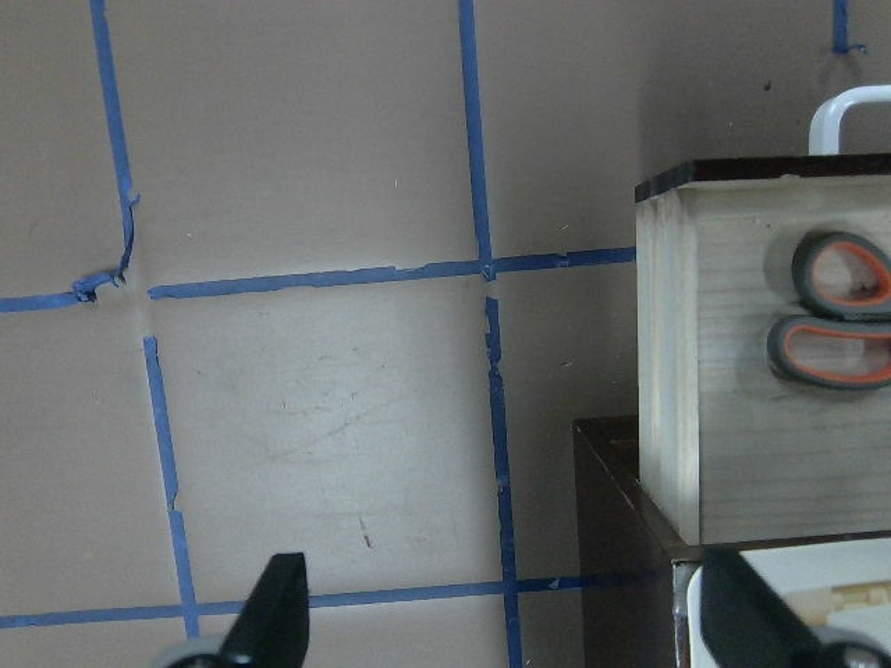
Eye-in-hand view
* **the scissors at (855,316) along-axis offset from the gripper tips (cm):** 17.1
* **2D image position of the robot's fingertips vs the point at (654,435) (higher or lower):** lower
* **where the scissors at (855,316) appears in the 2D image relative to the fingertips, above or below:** above
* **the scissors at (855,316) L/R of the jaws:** right
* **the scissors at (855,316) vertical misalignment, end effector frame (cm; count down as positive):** -4.9
